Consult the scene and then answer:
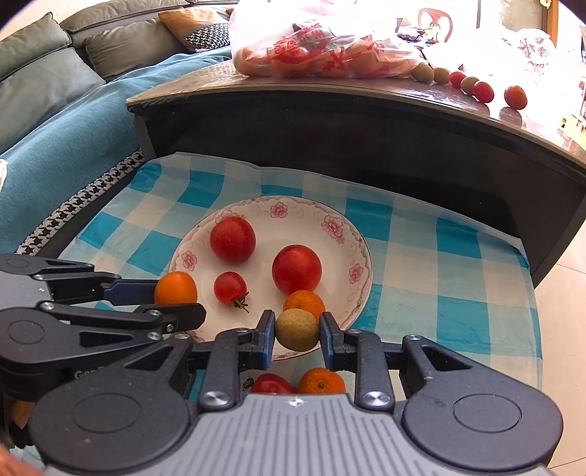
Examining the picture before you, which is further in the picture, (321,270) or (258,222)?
(258,222)

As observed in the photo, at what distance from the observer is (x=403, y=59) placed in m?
0.24

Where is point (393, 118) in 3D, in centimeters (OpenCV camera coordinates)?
(9.4, -13.4, 22.9)

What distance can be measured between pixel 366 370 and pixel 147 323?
0.11 meters

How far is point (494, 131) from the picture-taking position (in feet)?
0.62

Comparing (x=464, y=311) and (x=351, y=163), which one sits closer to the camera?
(x=464, y=311)

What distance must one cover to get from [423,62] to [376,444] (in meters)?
0.38

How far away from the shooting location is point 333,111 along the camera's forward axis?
0.803 feet

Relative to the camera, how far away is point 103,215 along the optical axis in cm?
32.3

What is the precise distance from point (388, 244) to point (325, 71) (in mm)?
196

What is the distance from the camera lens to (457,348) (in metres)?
0.20

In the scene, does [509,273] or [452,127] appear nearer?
[452,127]

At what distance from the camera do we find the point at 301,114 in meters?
0.26

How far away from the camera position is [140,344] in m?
0.10

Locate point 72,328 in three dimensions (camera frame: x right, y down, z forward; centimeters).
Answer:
(-9.6, 3.1, 8.4)

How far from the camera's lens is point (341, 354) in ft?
0.32

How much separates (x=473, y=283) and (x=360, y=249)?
0.13 m

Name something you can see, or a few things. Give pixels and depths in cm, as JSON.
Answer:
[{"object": "red tomato", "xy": [272, 383], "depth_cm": 17.3}, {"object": "yellow-green round fruit", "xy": [297, 328], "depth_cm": 12.9}]
